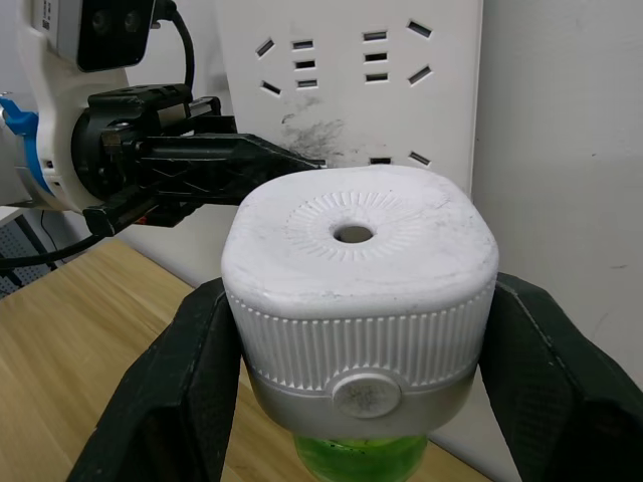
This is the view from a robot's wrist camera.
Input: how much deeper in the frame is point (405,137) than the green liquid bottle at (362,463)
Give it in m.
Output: 0.050 m behind.
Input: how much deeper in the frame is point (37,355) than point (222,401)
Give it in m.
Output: 0.350 m behind.
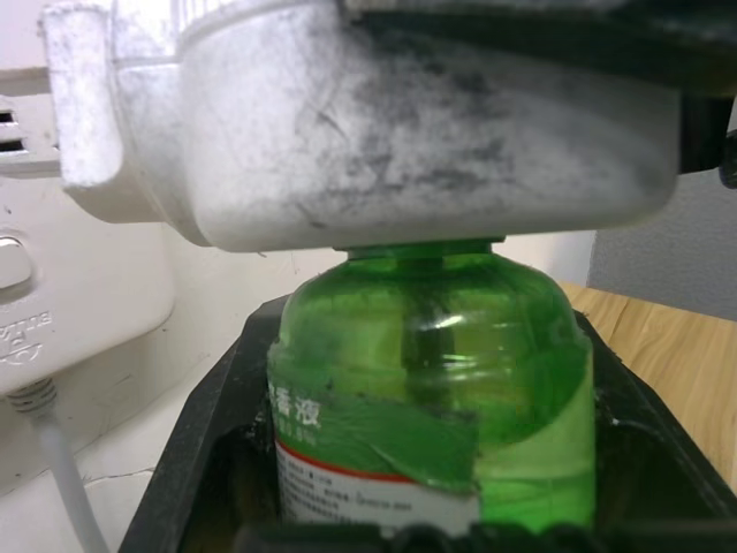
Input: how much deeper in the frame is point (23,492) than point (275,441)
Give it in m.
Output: 0.086 m behind.
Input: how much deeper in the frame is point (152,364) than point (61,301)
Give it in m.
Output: 0.056 m behind.
